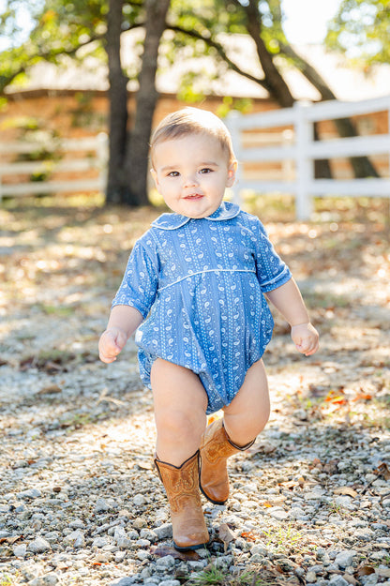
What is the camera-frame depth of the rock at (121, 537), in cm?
224.6
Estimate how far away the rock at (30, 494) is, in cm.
256.9
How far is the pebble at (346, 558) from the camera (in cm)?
208.6
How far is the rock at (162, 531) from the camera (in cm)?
230.9
